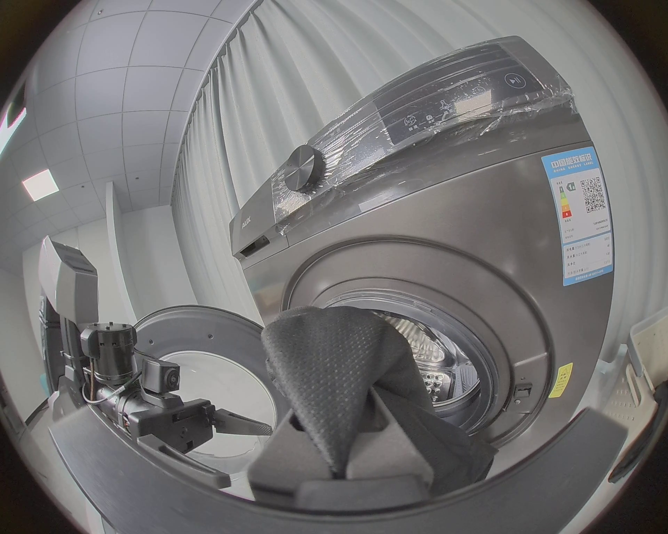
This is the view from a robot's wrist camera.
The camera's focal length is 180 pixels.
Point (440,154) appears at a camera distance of 12.5 centimeters.
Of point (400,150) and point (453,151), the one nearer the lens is point (453,151).
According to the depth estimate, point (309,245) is 24.7 centimeters from the camera.
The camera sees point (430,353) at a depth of 49.7 centimeters.
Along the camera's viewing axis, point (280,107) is 74.9 centimeters out.
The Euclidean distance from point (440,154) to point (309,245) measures 18.7 centimeters.
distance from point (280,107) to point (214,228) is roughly 117.4 centimeters
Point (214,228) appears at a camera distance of 144.6 centimeters.
